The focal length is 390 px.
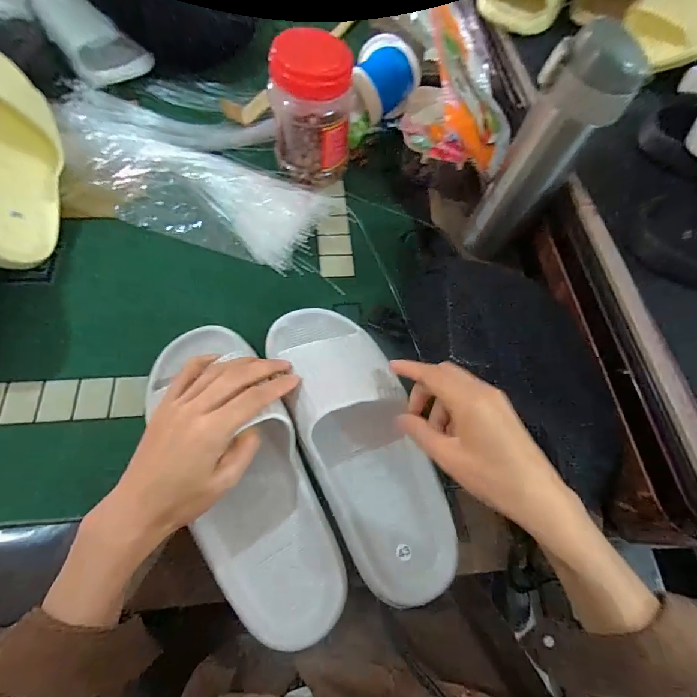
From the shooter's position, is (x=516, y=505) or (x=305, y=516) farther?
(x=305, y=516)

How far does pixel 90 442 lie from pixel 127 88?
516mm

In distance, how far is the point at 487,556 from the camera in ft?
1.112

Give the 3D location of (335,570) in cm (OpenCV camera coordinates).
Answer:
(-1.1, 17.5, 30.9)

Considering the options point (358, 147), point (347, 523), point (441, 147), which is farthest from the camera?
point (358, 147)

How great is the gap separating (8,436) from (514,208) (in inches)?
21.03

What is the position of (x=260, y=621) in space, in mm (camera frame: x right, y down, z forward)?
(-65, 199, 287)

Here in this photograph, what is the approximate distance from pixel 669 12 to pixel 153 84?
66.7cm

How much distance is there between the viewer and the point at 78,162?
1.500 ft

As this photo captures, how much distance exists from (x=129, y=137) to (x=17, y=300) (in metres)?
0.253

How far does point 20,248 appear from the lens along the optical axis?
0.399 meters

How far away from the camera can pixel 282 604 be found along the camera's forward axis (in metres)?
0.294

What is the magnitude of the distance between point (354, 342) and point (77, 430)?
10.36 inches

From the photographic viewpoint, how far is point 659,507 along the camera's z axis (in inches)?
12.33

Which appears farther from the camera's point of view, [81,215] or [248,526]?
[81,215]

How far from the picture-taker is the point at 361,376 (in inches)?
13.12

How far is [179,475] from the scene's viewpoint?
0.263 meters

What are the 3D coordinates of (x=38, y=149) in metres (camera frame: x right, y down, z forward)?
(-0.328, -0.211, 0.416)

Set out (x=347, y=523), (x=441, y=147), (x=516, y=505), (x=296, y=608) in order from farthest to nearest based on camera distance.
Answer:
1. (x=441, y=147)
2. (x=347, y=523)
3. (x=296, y=608)
4. (x=516, y=505)

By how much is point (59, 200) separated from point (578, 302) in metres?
0.568

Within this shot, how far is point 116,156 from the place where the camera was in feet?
1.551

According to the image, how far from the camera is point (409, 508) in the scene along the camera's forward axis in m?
0.334

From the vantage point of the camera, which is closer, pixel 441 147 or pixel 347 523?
pixel 347 523
